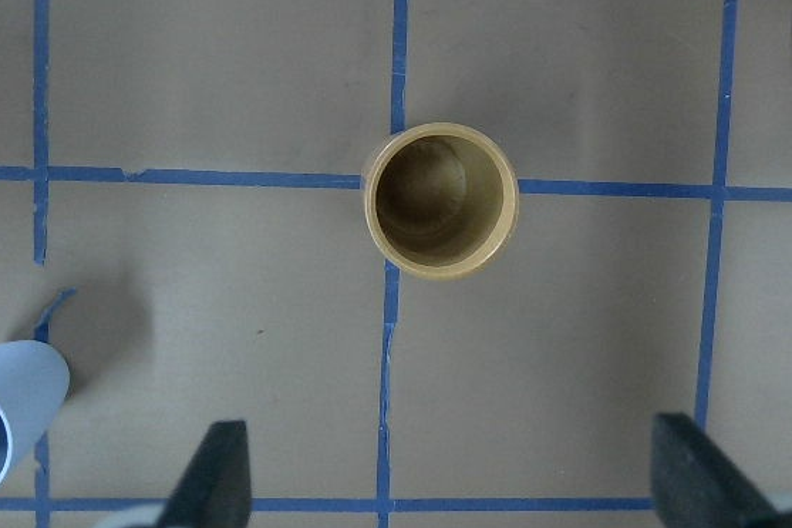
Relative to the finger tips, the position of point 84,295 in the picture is higher.
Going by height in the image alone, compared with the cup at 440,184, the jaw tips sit lower.
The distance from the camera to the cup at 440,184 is 0.459 m.
